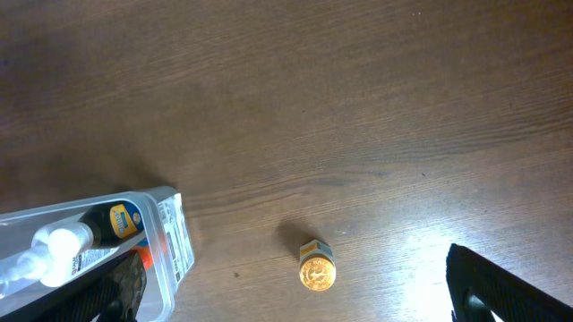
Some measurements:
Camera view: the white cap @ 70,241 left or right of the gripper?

left

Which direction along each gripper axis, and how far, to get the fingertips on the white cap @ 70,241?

19.1cm left, 10.1cm down, 12.9cm forward

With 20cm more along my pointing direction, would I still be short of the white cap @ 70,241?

no

